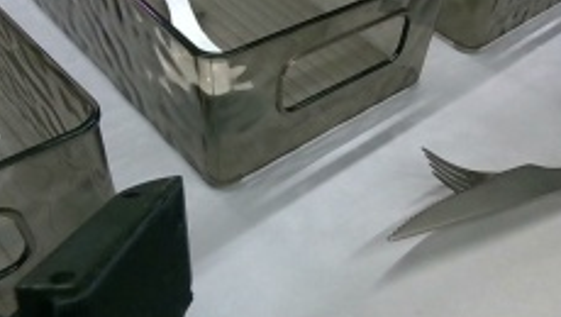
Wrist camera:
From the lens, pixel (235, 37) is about 34 cm away.
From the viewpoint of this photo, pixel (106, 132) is 28 cm away.
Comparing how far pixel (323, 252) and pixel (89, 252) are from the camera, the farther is pixel (323, 252).
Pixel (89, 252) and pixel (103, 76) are 25 cm apart.
